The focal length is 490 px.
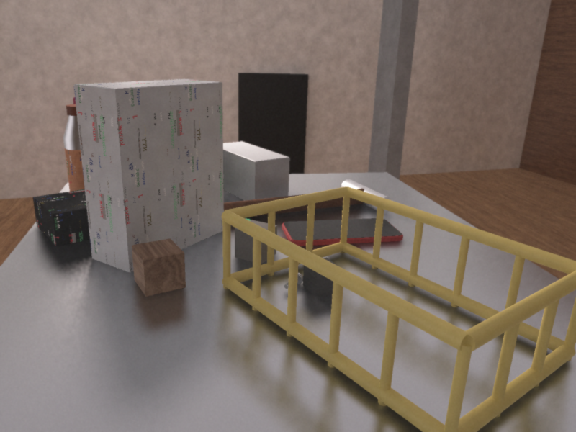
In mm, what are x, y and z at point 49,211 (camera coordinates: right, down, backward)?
(-287, -6, -587)

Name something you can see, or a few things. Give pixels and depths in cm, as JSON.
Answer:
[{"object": "box", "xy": [254, 171], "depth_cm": 74.9}, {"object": "cube", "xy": [158, 266], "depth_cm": 47.7}, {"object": "phone", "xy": [333, 230], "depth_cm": 65.0}]

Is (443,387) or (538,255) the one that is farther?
(538,255)

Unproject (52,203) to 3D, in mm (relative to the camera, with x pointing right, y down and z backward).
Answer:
(-296, -16, -614)

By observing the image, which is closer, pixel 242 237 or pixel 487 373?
pixel 487 373

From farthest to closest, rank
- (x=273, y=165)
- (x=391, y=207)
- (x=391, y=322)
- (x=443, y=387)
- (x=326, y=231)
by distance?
(x=273, y=165) > (x=326, y=231) > (x=391, y=207) > (x=443, y=387) > (x=391, y=322)

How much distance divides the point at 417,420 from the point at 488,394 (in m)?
0.08

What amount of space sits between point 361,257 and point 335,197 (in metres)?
0.08

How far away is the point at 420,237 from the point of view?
1.652ft

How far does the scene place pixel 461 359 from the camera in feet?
0.93

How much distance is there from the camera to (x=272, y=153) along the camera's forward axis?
0.80 meters

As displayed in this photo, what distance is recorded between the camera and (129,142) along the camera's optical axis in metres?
0.49

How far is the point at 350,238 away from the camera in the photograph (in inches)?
24.68

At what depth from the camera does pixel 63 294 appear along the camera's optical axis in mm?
481

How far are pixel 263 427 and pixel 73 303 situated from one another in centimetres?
24.3

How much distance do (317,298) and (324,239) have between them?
0.14m

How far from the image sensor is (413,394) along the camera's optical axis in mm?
357

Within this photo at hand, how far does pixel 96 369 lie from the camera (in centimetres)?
37.2
